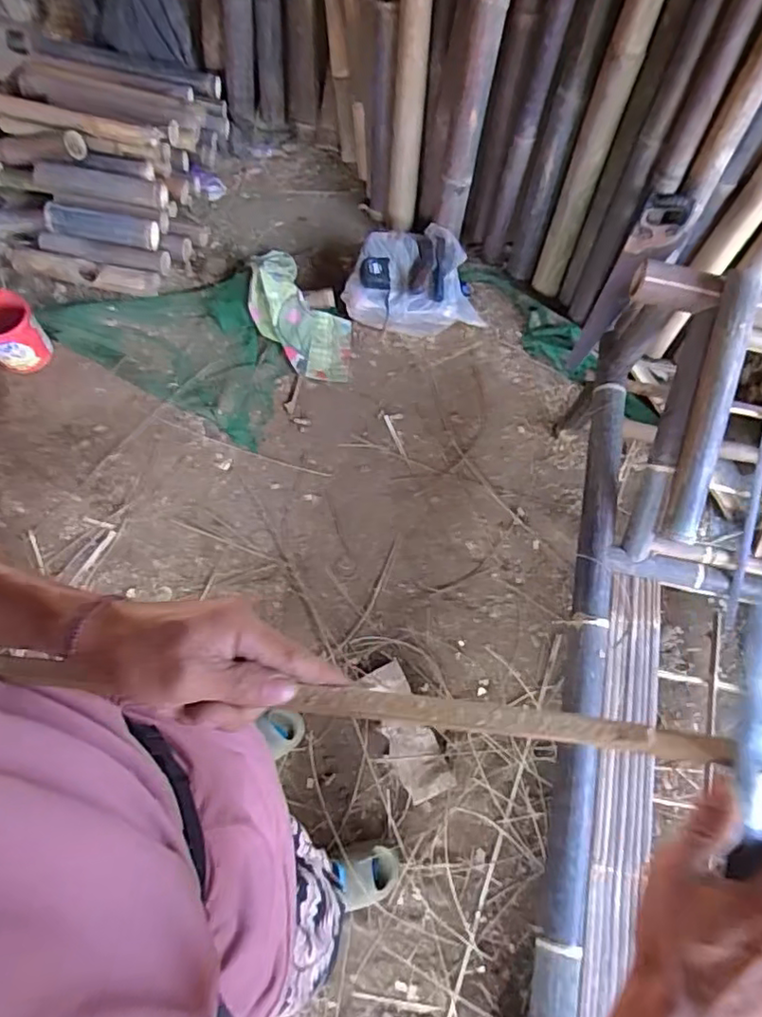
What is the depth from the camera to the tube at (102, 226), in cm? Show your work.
Opposite edges: (43, 216), (161, 235)
Physical size across the line of sight ≈ 31.5 cm
Size in pixels = sqrt((161 - 43)^2 + (235 - 216)^2) = 120 px
Focal length ≈ 600 px
Distance from the camera = focal length * physical size / size in pixels = 600 * 31.5 / 120 = 157.5 cm
